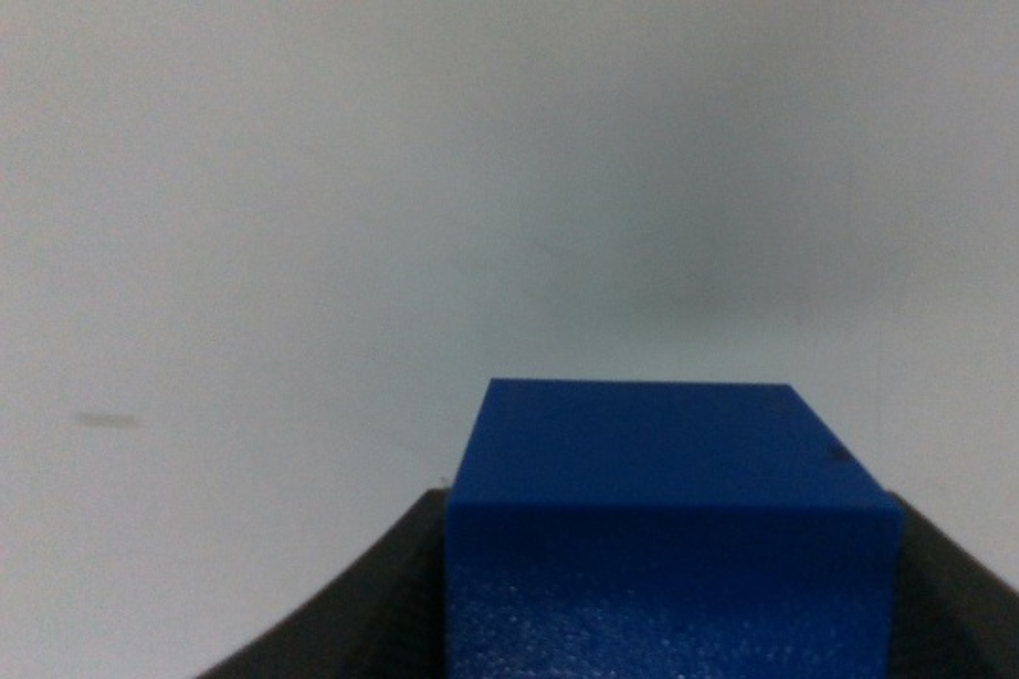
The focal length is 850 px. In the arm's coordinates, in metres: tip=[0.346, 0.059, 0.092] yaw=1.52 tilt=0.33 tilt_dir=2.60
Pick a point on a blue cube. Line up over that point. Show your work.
Blue cube: pixel (665, 510)
Spot straight below the gripper: (644, 573)
Offset right in the picture ≈ 0.000 m
Offset up in the picture ≈ 0.011 m
Picture right, in the arm's axes = (cos(yaw), sin(yaw)) = (cos(1.52), sin(1.52)) = (0.051, 0.999)
Picture up, in the arm's axes = (-sin(yaw), cos(yaw)) = (-0.999, 0.051)
Move = offset right * picture right + offset up * picture up = 0.000 * (0.051, 0.999) + 0.011 * (-0.999, 0.051) = (-0.011, 0.001) m
Target = tip + move = (0.346, 0.059) + (-0.011, 0.001) = (0.335, 0.060) m
Length of the move = sqrt((-0.011)^2 + 0.001^2) = 0.011 m
Lined up already (within 0.02 m)? 0.011 < 0.02, so yes
